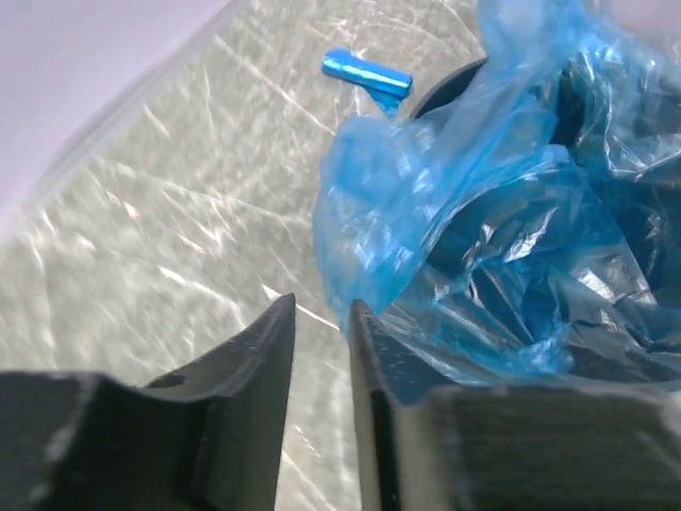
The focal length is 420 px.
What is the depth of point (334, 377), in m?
0.406
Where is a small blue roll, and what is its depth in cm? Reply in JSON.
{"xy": [367, 72], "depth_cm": 54.0}
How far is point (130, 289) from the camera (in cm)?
44.1
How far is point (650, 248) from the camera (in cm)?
21.1
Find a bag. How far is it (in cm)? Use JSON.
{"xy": [500, 213], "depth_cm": 19.3}
